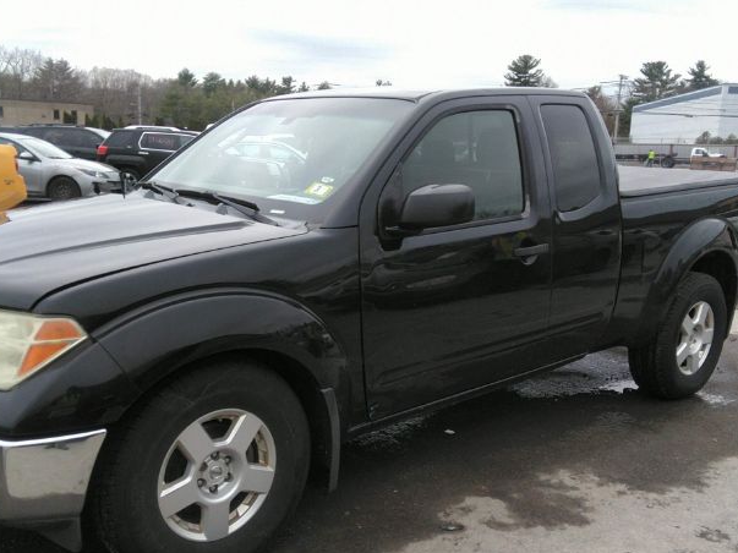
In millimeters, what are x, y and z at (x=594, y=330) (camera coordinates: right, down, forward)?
(1252, 307, 4357)

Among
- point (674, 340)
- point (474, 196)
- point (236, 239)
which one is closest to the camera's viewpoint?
point (236, 239)

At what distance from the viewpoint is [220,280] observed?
270 centimetres

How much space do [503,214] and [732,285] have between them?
239cm

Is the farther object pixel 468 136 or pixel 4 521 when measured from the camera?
pixel 468 136

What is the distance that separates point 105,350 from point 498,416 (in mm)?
2959

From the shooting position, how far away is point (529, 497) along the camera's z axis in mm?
3675

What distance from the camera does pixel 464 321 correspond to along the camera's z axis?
3559 mm

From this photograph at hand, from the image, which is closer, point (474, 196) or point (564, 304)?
point (474, 196)

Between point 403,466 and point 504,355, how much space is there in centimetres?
78

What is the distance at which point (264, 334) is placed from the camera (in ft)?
8.99

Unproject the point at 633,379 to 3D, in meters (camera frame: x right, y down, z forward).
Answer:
(1.83, 0.72, 5.43)

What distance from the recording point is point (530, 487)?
12.4 ft

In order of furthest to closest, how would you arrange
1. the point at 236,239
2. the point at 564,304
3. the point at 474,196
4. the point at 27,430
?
the point at 564,304
the point at 474,196
the point at 236,239
the point at 27,430

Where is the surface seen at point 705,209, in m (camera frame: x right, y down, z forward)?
(2.11, -0.41, 4.99)

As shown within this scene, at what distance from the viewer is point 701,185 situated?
5.04m

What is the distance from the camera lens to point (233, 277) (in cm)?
274

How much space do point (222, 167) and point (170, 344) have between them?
1554mm

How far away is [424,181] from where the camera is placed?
3.49 meters

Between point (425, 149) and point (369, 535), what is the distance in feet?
5.62

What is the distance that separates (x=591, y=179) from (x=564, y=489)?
167 centimetres

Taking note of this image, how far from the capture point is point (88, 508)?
2.50 meters
